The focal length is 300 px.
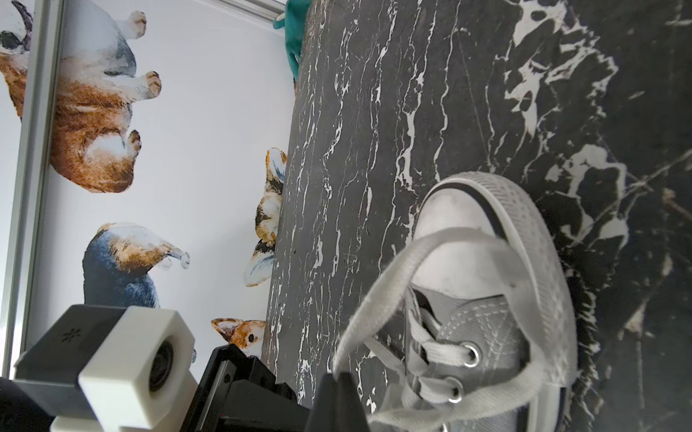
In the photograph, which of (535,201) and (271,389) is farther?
(271,389)

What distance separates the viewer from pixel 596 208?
0.132 metres

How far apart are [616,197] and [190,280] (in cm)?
67.3

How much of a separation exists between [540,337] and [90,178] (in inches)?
27.38

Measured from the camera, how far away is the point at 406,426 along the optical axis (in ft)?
0.447

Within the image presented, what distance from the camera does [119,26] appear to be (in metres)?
0.544

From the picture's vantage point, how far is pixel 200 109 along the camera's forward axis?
0.610 m

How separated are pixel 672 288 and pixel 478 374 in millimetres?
73

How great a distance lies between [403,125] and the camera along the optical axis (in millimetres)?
264

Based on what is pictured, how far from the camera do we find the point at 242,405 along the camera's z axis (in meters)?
0.159

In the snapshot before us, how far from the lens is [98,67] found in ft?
1.755

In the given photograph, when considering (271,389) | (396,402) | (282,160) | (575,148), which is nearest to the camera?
(575,148)

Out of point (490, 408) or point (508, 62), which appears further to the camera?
point (508, 62)

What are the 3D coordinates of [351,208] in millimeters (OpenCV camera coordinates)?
(6, -8, 333)

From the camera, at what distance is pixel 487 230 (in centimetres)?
13.5

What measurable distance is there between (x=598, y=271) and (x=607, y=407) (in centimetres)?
4.9

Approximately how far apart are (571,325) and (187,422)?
0.190m

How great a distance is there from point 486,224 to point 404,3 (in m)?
0.241

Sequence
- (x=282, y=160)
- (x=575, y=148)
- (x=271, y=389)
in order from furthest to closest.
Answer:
(x=282, y=160)
(x=271, y=389)
(x=575, y=148)

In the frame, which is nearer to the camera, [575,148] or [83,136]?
[575,148]

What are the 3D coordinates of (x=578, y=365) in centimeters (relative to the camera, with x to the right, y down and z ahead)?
(9.9, 5.9, 13.1)

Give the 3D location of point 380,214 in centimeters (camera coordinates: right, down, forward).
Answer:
(3.1, -0.2, 28.1)

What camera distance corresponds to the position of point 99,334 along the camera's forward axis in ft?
0.368
